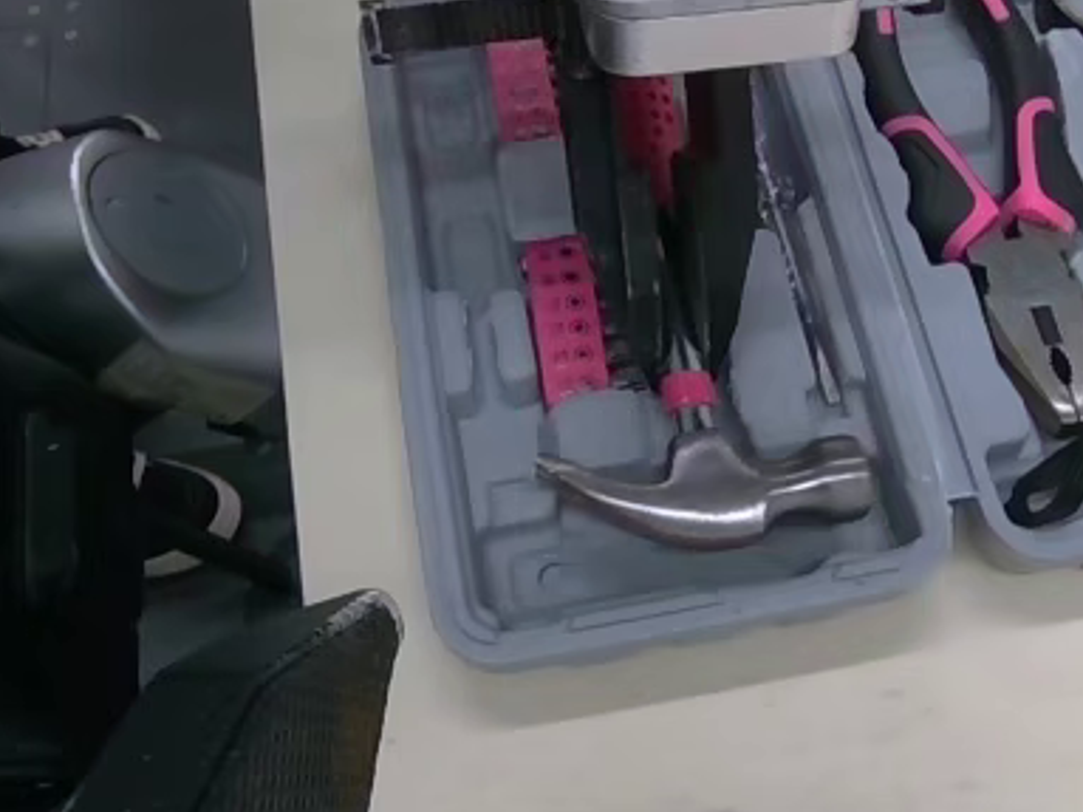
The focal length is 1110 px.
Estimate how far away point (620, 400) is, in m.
0.27
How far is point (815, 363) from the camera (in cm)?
27.3
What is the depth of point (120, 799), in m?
0.06
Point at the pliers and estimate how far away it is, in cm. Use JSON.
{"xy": [1013, 236], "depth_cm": 28.8}
